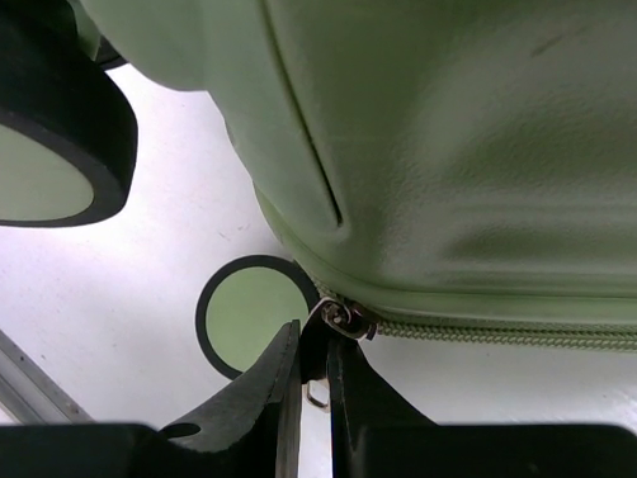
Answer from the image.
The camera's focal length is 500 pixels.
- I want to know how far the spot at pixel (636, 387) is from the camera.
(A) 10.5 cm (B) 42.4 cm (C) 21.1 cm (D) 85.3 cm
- (C)
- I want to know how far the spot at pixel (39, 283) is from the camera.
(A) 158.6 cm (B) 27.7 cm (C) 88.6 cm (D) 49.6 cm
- (B)
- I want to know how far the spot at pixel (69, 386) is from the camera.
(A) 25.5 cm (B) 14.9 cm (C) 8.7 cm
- (A)
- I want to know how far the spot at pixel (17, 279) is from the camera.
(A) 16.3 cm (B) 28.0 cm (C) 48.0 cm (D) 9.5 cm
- (B)
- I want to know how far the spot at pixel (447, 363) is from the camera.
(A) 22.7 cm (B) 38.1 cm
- (A)
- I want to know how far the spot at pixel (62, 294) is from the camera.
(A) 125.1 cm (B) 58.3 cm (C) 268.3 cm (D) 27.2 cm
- (D)
